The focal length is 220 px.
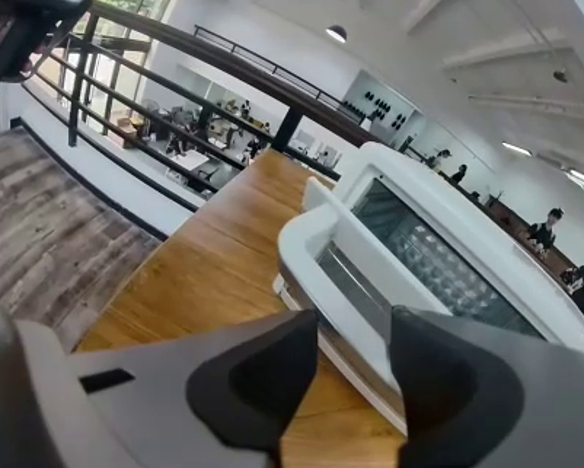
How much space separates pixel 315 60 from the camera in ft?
15.32

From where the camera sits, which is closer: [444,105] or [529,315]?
[529,315]

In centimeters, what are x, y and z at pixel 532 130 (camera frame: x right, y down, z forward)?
(495.0, -209.7, 253.1)

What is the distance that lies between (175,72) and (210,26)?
5.151 ft

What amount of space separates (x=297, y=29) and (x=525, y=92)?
5429 millimetres

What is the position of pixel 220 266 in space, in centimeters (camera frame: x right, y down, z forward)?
(-10.9, 4.9, 34.5)

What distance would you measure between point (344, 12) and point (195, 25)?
13.437 ft

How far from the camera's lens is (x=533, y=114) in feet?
7.16

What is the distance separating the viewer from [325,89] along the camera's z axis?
5.10 m

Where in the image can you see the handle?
[329,270]

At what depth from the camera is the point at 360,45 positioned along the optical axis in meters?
3.99

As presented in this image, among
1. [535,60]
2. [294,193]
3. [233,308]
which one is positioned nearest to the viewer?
[233,308]

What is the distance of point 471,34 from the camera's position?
6.673 ft

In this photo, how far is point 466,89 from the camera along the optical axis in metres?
3.70

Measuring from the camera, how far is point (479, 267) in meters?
0.14

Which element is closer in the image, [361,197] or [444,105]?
[361,197]

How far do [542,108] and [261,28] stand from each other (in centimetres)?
667.3

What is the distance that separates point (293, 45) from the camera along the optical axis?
454.9cm
